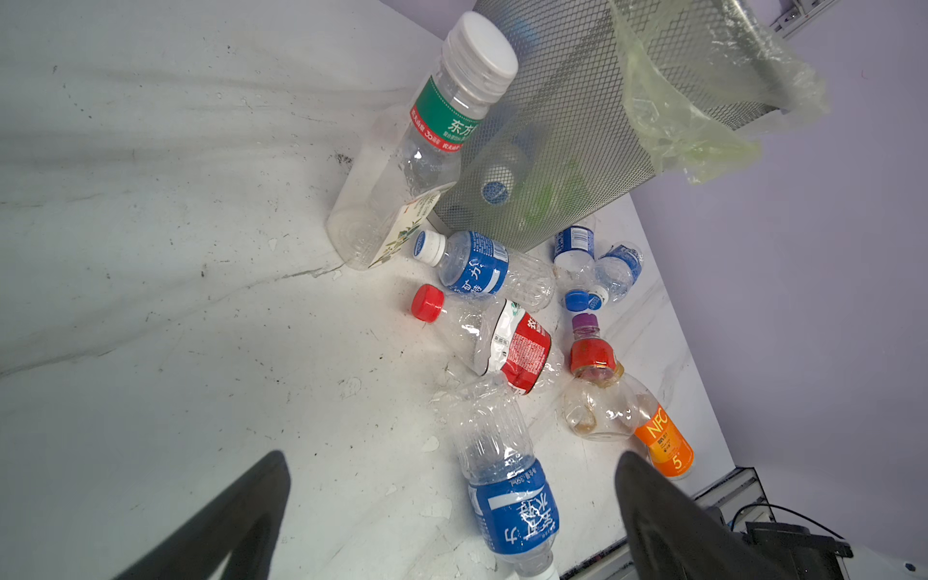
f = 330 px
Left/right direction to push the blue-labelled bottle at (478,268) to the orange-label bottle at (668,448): right.
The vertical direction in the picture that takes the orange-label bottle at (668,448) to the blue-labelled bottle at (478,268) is up.
